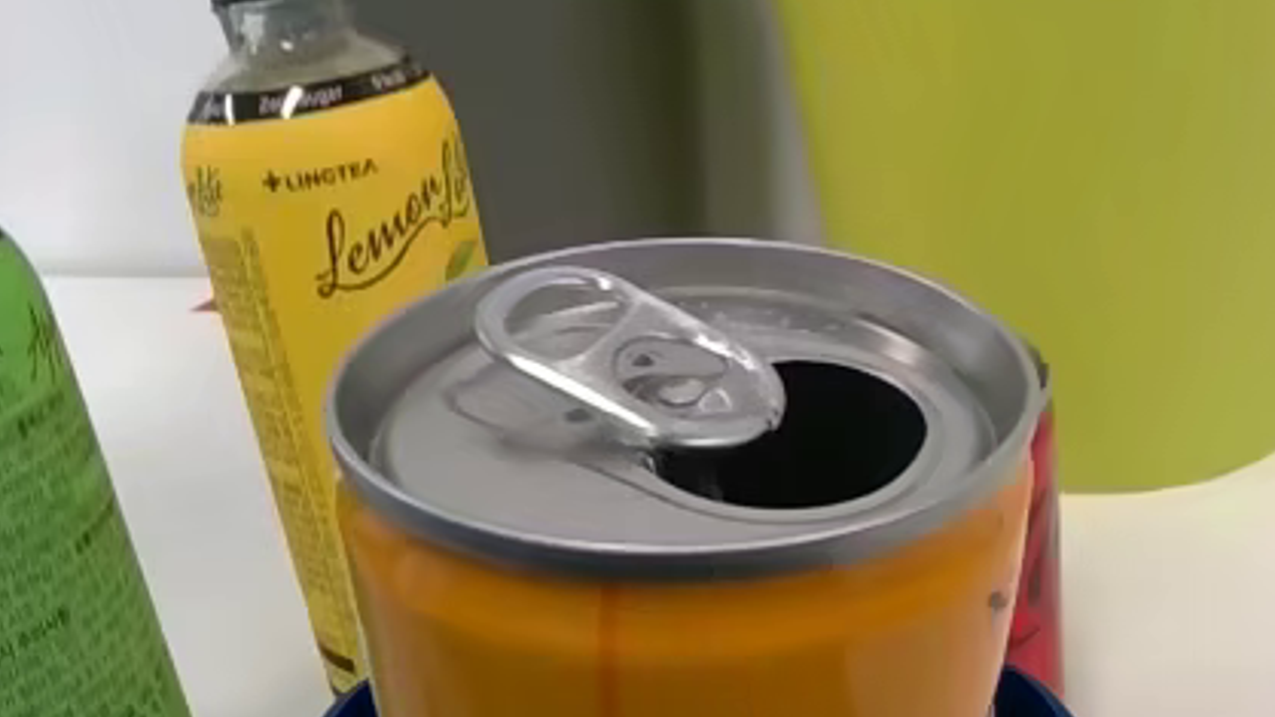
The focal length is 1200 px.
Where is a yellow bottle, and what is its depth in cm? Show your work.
Location: (315, 181)
Opposite edges: (223, 315), (479, 244)
Apparent size = √((479 - 223)² + (315 - 244)²) = 266 px
Real size ≈ 6.0 cm
Depth = focal length · real size / apparent size = 1200 · 6.0 / 266 = 27.1 cm
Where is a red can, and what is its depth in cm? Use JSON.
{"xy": [1035, 642], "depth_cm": 22.1}
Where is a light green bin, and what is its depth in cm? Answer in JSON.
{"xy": [1102, 25], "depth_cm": 31.4}
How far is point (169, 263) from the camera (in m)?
0.75
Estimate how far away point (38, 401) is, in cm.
18.9
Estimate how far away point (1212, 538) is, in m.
0.34
